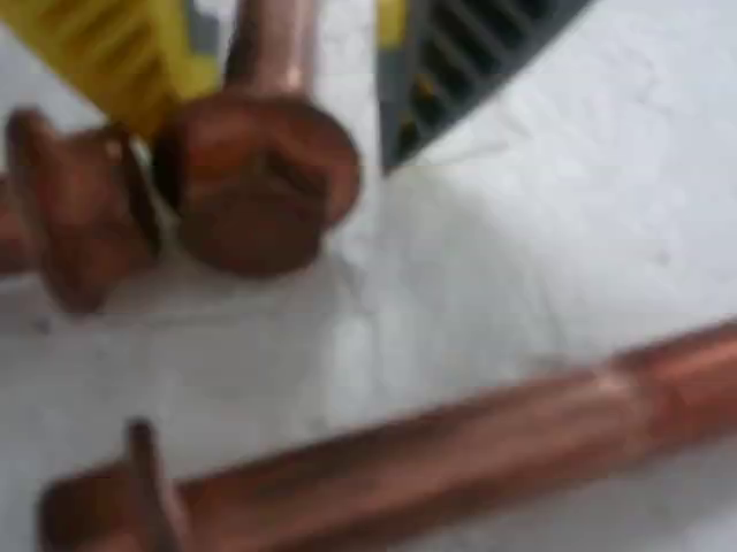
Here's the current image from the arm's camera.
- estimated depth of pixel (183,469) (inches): 5.5
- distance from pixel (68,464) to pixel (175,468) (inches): 1.1
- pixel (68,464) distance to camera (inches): 5.5
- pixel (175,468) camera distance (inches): 5.5
